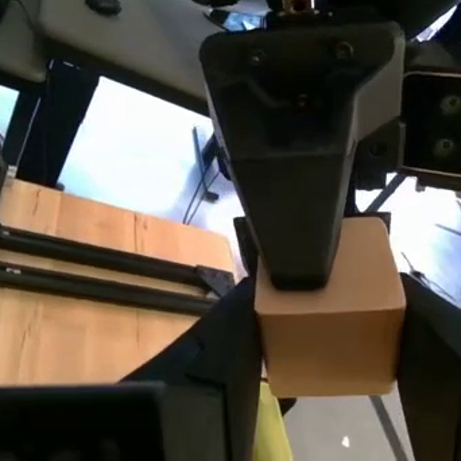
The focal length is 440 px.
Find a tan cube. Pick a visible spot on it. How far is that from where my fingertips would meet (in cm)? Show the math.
Where the fingertips would meet: at (322, 294), depth ≈ 10.9 cm
Tan cube: at (332, 326), depth ≈ 9.2 cm
Ahead = object depth - fingertip depth = 9.2 - 10.9 = -1.7 cm
Right of the fingertips ≈ 0.0 cm
Down from the fingertips ≈ 0.4 cm
Straight-line distance = sqrt(ahead^2 + right^2 + down^2) = sqrt((-1.7)^2 + 0.0^2 + 0.4^2) = 1.7 cm
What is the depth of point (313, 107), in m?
0.129
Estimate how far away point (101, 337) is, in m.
0.501
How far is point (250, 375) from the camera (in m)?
0.079
